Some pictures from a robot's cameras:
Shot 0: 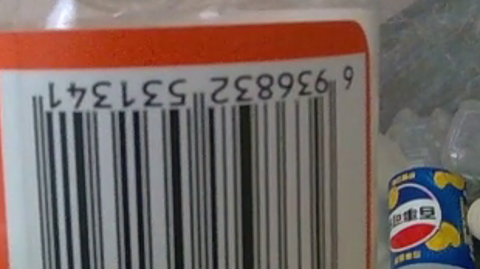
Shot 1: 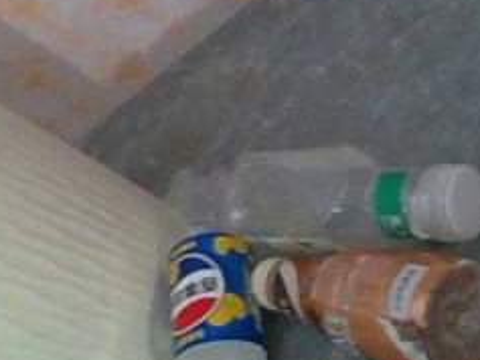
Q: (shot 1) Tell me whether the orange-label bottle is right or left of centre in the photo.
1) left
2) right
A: 2) right
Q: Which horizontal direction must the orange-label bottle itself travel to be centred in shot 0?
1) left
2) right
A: 2) right
